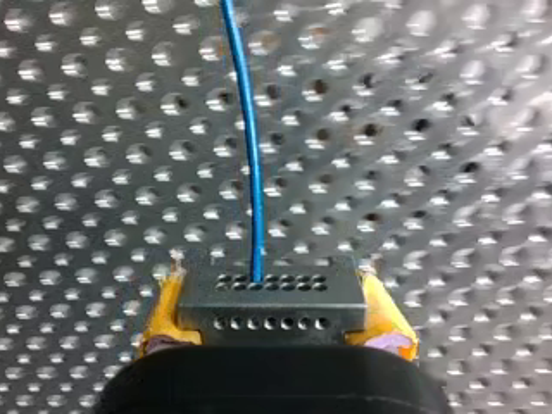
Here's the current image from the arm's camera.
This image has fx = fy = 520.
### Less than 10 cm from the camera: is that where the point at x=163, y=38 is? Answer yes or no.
No

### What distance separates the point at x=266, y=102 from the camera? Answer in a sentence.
The estimated depth of the point at x=266, y=102 from the camera is 21.6 cm.

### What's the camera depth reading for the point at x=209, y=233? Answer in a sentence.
The estimated depth of the point at x=209, y=233 from the camera is 24.3 cm.

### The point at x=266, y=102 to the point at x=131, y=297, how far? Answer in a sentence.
The actual distance between the point at x=266, y=102 and the point at x=131, y=297 is close to 12.2 cm.

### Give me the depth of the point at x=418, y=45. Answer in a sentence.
The picture puts the point at x=418, y=45 at a depth of 20.2 cm.

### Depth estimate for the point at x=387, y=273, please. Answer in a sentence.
The estimated depth of the point at x=387, y=273 from the camera is 24.1 cm.

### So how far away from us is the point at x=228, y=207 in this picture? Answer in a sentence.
The camera sees the point at x=228, y=207 at a depth of 23.7 cm.

